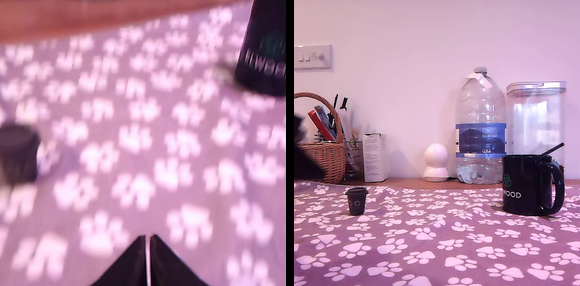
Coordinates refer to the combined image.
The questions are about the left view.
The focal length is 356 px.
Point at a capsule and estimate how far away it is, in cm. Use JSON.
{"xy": [16, 152], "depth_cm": 23.2}
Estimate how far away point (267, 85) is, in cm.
36.0
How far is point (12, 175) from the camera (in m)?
0.251
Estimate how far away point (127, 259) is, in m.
0.110
